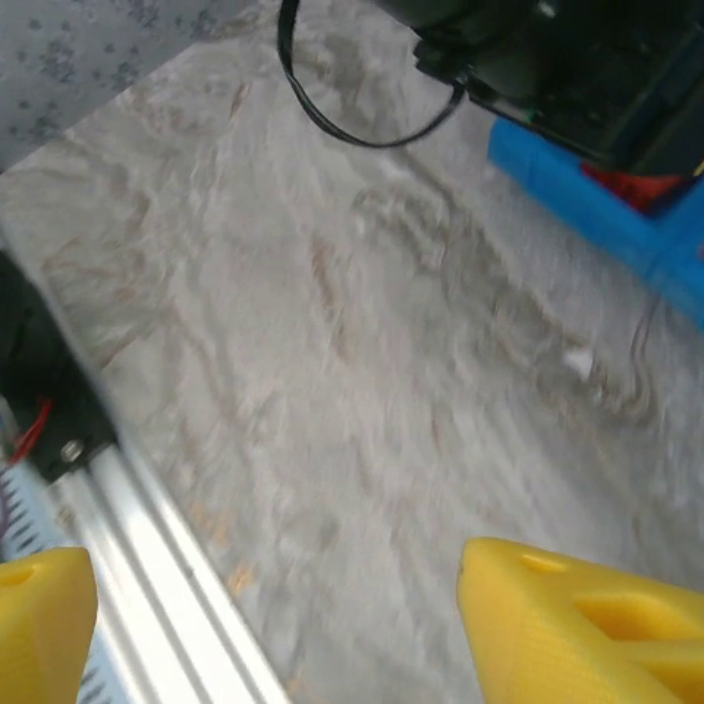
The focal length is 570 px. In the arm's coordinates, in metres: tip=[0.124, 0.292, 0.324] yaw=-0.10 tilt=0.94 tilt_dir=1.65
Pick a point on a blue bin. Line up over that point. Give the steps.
Blue bin: at (669, 248)
Where the gripper would land: (388, 626)
Gap right in the image: about 0.200 m
Gap up in the image: about 0.206 m
Image right, in the arm's axes = (cos(yaw), sin(yaw)) = (cos(-0.10), sin(-0.10)) = (0.995, -0.100)
Image up, in the arm's axes = (-sin(yaw), cos(yaw)) = (0.100, 0.995)
Move = gap right * image right + gap up * image up = 0.200 * (0.995, -0.100) + 0.206 * (0.100, 0.995) = (0.220, 0.185) m
Goal = tip + move = (0.124, 0.292) + (0.220, 0.185) = (0.344, 0.477) m
Distance to move = sqrt(0.220^2 + 0.185^2) = 0.287 m
Already lined up (within 0.02 m)? 0.287 >= 0.02, so no
